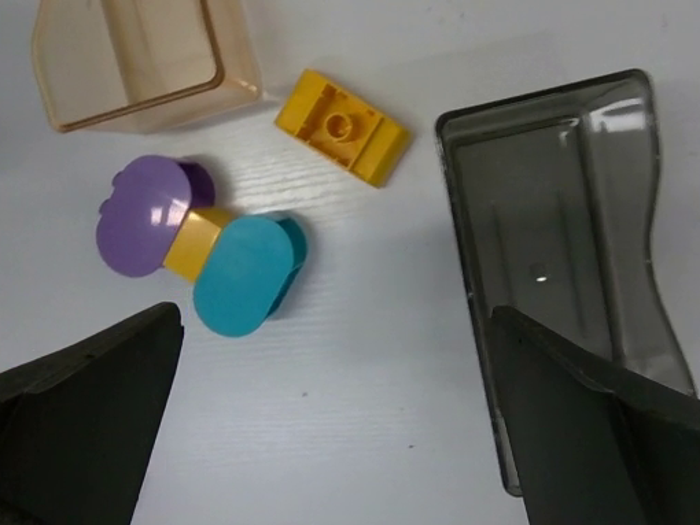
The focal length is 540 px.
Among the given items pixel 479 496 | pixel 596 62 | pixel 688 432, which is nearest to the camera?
pixel 688 432

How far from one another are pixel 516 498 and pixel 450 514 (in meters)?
0.037

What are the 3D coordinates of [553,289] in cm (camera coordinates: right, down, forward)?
(10.3, 1.4, 27.1)

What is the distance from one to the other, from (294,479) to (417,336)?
10.9cm

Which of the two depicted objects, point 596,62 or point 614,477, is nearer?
point 614,477

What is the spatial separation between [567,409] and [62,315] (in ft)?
0.966

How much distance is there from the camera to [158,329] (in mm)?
135

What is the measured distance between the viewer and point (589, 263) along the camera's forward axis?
266mm

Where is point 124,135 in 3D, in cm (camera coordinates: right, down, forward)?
(-12.1, -6.9, 28.7)

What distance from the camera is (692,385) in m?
0.269

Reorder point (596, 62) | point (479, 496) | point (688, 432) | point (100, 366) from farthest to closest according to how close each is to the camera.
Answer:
point (479, 496) > point (596, 62) > point (100, 366) > point (688, 432)

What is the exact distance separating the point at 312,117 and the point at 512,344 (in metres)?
0.164

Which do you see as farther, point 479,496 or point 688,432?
point 479,496

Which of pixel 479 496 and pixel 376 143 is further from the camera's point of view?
pixel 479 496

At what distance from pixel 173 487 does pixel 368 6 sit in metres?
0.286

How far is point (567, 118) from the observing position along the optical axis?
25.6cm

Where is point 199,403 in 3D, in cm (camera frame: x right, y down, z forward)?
(-8.5, 8.0, 30.6)

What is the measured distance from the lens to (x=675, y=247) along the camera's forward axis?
260 mm

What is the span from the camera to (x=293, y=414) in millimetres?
300

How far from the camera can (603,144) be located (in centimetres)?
25.7

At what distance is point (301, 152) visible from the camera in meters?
0.277

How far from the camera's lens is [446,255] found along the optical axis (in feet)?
0.903

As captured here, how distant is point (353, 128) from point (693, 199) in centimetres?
16.8
